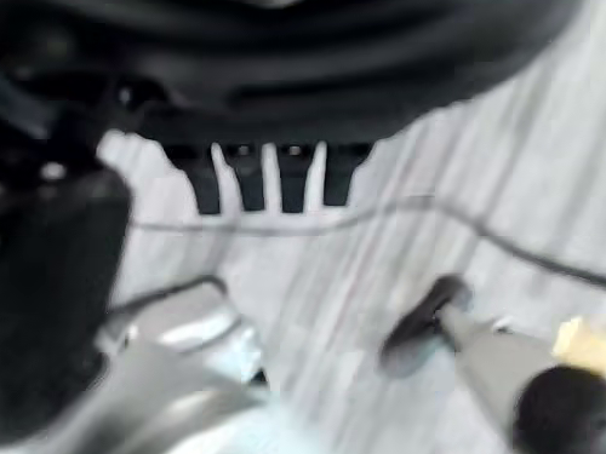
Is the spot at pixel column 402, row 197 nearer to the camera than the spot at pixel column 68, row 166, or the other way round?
the spot at pixel column 68, row 166
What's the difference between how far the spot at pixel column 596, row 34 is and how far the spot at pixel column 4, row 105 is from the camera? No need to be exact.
roughly 61 cm
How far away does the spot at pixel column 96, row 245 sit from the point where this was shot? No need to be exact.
roughly 8 cm
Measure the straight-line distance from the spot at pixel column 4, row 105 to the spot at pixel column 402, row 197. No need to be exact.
roughly 64 cm
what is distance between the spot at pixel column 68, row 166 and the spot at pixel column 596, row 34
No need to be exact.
roughly 89 cm
